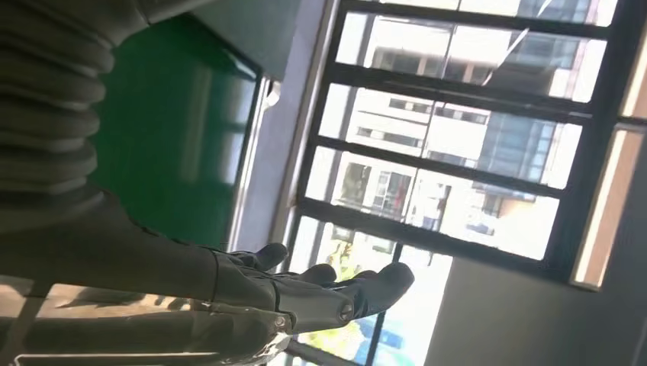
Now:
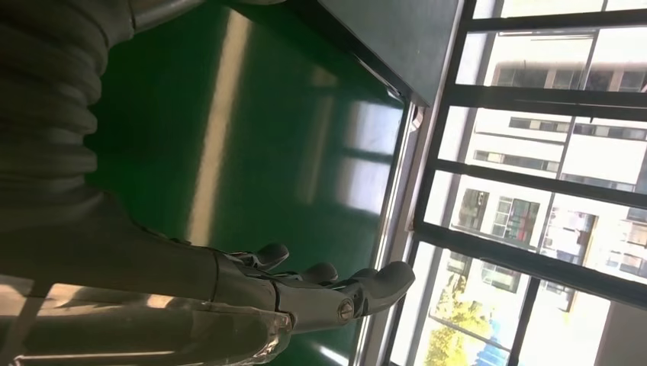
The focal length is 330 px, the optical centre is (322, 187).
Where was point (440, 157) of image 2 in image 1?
[321, 134]
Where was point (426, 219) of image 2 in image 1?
[307, 195]
